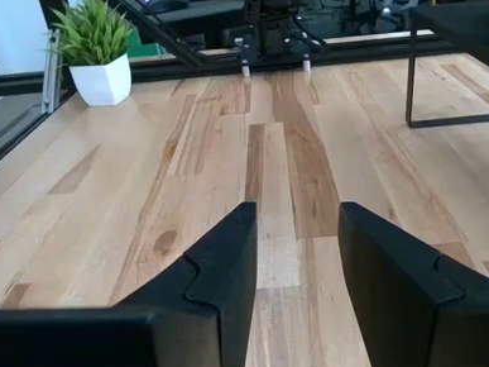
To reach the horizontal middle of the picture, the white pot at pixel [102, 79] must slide right.
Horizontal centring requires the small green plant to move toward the right.
